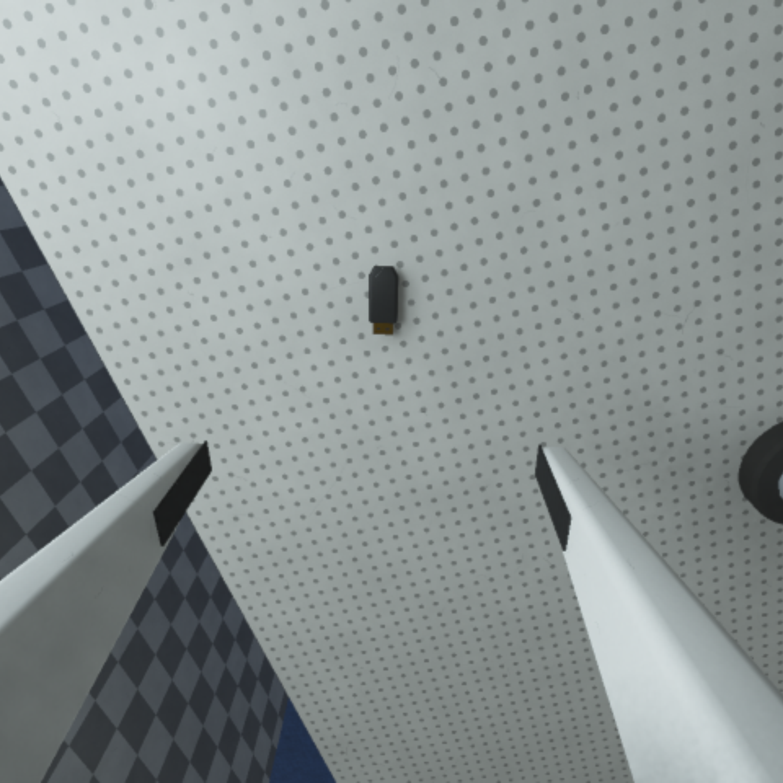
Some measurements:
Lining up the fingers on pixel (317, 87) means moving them 4.7 cm to the left and 10.7 cm up.
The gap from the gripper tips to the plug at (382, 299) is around 22.8 cm.
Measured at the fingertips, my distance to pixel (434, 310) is 23.9 cm.
